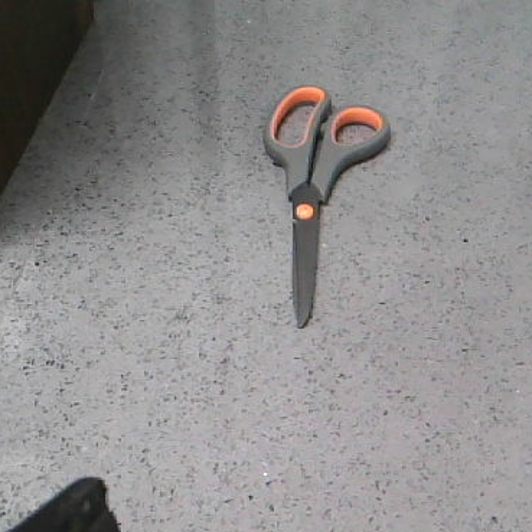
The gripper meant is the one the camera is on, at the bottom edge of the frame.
**If the hand keeps moving straight where it points, how far until the fingertips are level with the scissors? Give it in centimeters.**
Around 34.7 centimeters

**how much to move the arm left or right and up or down so it lines up with the scissors
Give it in centimeters.**
1.9 centimeters left / 1.4 centimeters up

